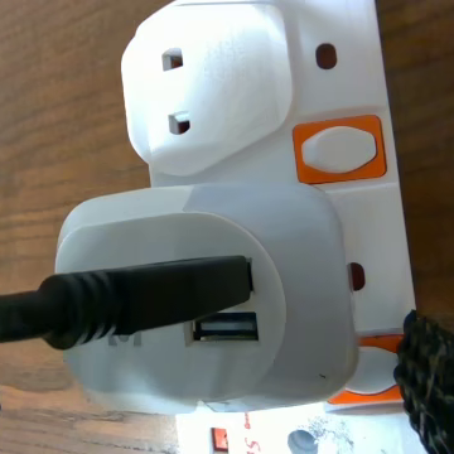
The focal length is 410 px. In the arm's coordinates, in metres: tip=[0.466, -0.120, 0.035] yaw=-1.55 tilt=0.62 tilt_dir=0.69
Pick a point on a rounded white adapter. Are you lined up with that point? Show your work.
Rounded white adapter: pixel (261, 357)
Going straight down, the gripper lands at: (179, 375)
Gap right in the picture ≈ 0.022 m
Gap up in the picture ≈ 0.011 m
Picture right, in the arm's axes = (cos(yaw), sin(yaw)) = (cos(-1.55), sin(-1.55)) = (0.021, -1.000)
Picture up, in the arm's axes = (-sin(yaw), cos(yaw)) = (1.000, 0.021)
Move = gap right × picture right + gap up × picture up = 0.022 × (0.021, -1.000) + 0.011 × (1.000, 0.021) = (0.011, -0.022) m
New position = tip + move = (0.466, -0.120) + (0.011, -0.022) = (0.477, -0.142) m
Distance to move = √(0.011² + (-0.022)²) = 0.025 m
Lined up (within 0.02 m)? 0.025 ≥ 0.02, so no
